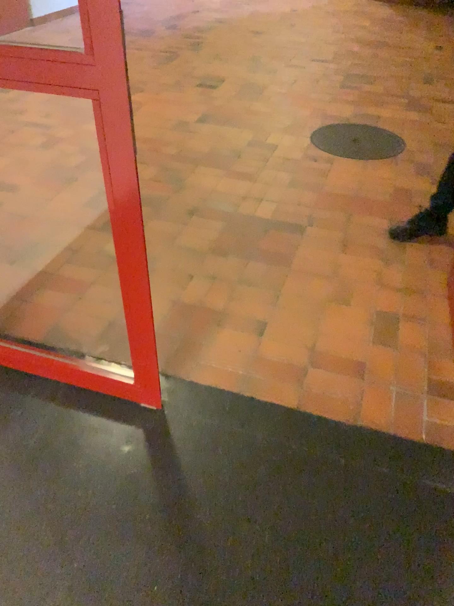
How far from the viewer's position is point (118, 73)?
3.43 feet

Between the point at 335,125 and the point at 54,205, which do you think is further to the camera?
the point at 335,125

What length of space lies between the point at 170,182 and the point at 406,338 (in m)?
1.74

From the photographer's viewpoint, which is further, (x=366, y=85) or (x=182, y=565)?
(x=366, y=85)

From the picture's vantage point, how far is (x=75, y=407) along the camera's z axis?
1.72 m

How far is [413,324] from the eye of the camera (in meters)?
2.08

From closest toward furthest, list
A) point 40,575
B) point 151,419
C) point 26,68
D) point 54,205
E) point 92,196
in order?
point 26,68
point 40,575
point 151,419
point 54,205
point 92,196

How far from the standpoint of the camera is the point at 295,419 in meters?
1.69

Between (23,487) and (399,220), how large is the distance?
2236 millimetres

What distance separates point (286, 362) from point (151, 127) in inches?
102

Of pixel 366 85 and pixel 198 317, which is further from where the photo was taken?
pixel 366 85

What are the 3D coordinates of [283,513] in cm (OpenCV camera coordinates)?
(16, 61, 143)

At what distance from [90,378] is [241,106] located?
3195mm

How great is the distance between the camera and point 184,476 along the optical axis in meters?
1.52

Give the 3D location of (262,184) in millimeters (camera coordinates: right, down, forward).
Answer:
(221, -678, 3074)

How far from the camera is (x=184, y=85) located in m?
4.76

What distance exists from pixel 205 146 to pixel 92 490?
2619 millimetres

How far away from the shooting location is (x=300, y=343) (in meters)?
1.97

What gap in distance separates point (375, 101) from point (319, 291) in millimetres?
2871

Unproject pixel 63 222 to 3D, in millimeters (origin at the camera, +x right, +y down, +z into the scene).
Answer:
(-779, -355, 2432)

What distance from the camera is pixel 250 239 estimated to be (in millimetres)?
2570

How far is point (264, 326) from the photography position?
2.05 metres

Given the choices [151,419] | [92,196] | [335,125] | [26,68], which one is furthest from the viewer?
[335,125]
